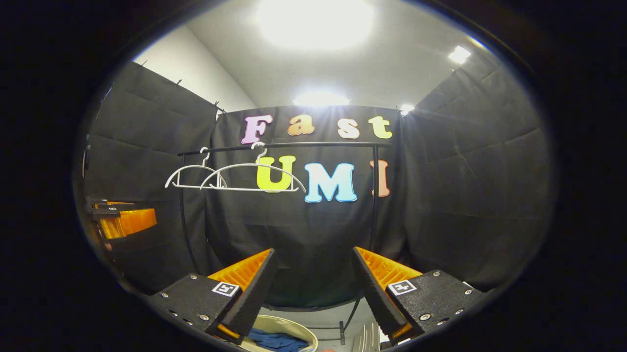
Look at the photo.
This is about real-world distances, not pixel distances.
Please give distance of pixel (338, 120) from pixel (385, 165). Roughly 23.2 inches in a straight line.
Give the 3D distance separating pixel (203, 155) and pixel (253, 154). Around 18.3 inches, point to point.
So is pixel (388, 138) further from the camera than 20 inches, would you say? Yep
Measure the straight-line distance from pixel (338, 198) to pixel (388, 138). Roughly 28.1 inches.
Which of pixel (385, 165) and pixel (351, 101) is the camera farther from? Pixel (351, 101) is the farther one.
